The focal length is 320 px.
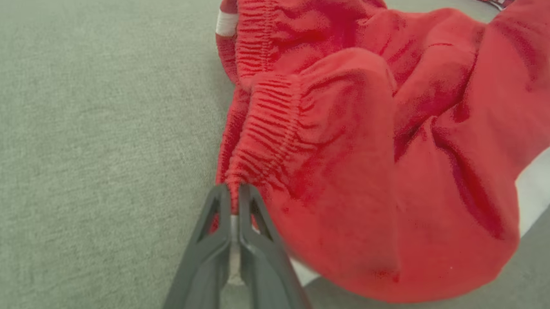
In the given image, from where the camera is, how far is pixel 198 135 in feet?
0.573

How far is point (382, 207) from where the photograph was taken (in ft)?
0.417

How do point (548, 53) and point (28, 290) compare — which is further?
point (548, 53)

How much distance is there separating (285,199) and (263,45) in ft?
0.293

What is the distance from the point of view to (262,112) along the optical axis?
13.2 centimetres

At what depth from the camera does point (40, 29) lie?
224 mm

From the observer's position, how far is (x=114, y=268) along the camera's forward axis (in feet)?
0.391

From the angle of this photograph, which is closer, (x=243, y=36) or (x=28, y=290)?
(x=28, y=290)

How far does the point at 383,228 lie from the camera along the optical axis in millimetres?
128

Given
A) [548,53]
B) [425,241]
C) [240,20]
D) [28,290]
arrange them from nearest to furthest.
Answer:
1. [28,290]
2. [425,241]
3. [240,20]
4. [548,53]

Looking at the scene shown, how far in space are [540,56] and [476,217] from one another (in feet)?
0.342

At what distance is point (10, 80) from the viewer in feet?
0.575

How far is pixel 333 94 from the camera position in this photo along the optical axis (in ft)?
0.448

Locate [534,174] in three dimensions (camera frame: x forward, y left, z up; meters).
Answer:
(0.189, -0.141, -0.012)

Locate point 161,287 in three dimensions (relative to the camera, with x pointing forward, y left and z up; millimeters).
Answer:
(119, 47, -55)

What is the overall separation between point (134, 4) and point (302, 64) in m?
0.193

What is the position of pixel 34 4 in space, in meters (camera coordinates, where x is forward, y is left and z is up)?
(0.257, 0.215, 0.138)

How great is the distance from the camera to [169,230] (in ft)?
0.444

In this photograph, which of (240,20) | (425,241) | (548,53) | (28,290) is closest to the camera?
(28,290)

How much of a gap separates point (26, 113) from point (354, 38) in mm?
197

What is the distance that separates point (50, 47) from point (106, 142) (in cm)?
11.3

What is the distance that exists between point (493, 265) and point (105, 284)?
0.564 ft

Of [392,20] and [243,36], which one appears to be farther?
[392,20]
